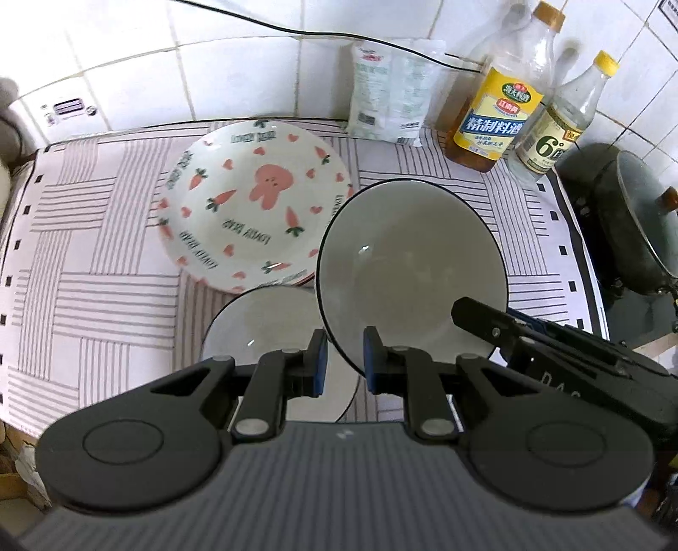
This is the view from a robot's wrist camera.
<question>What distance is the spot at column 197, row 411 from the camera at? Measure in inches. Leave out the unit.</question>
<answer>2.4</answer>
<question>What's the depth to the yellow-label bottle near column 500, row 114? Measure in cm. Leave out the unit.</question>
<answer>32.1</answer>
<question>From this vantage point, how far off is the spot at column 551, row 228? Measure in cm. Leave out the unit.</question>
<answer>40.7</answer>
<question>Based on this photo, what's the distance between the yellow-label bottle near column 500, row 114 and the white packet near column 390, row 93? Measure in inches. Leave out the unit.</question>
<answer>5.4</answer>
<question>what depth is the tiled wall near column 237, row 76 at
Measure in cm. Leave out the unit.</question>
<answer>33.9</answer>
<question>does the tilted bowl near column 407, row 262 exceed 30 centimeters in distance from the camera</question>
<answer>no</answer>
